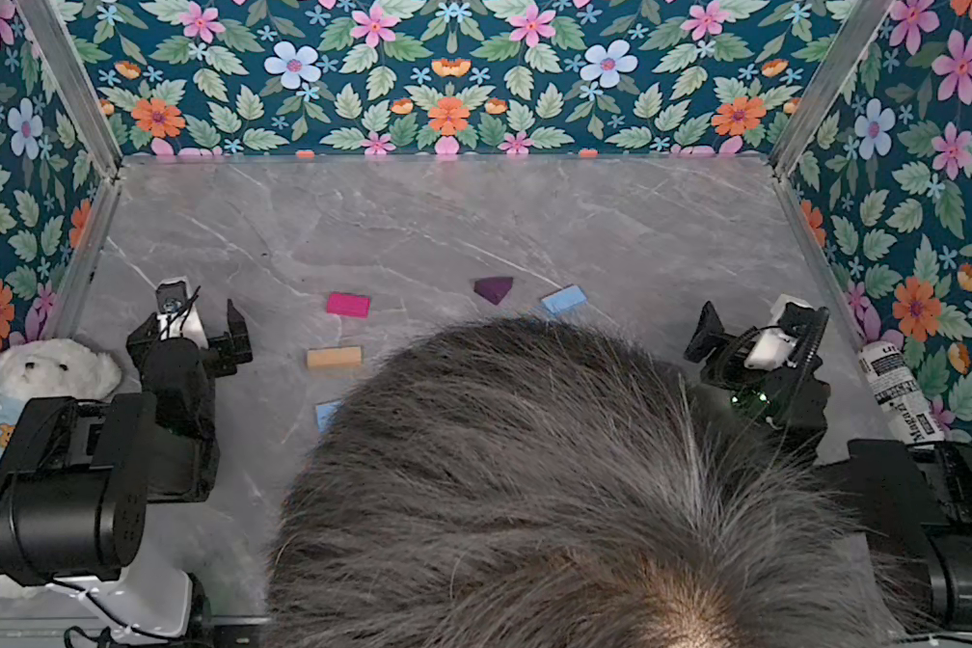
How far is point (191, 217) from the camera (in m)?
1.144
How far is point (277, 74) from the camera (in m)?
1.130
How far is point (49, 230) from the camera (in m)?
1.096
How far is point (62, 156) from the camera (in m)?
1.129
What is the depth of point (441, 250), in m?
1.111
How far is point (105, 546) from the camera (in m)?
0.458
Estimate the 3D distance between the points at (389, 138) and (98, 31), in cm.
48.6
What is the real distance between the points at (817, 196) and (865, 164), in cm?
13.4
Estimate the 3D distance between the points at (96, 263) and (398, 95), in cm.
54.9
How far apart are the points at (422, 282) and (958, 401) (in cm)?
71.1
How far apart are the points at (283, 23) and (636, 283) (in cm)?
66.6
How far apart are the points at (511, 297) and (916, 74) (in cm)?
62.1
